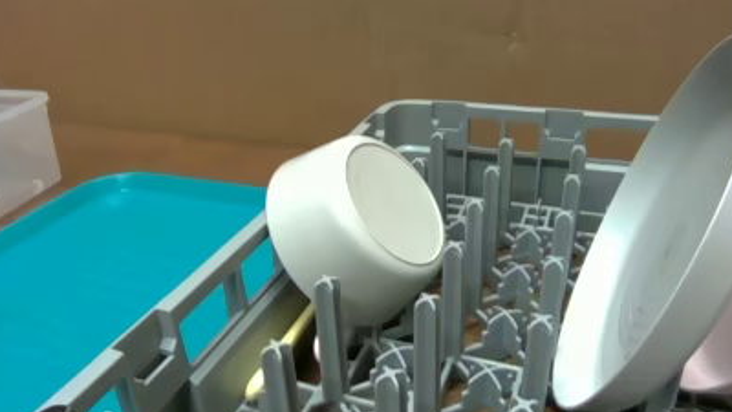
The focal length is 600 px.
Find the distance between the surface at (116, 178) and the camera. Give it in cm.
62.3
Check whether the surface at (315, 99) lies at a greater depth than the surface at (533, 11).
Yes.
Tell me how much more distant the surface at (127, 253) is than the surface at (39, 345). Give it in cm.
10.8
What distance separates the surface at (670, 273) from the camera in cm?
27.1
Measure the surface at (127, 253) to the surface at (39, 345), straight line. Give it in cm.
12.2
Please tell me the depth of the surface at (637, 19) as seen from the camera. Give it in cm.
51.9
